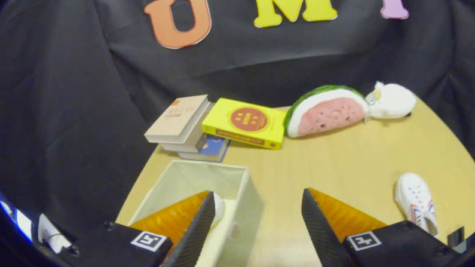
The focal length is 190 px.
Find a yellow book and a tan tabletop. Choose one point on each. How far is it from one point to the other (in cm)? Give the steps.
Yellow book: pixel (246, 123), depth ≈ 62.3 cm
Tan tabletop: pixel (351, 163), depth ≈ 49.2 cm
Difference across the image ≈ 33.1 cm
Depth difference = 62.3 − 49.2 = 13.1 cm
Total distance = √(difference across the image² + depth difference²) = √(33.1² + 13.1²) = 35.6 cm
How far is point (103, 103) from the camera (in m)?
0.722
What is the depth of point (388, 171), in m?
0.422
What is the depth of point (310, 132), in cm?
61.4
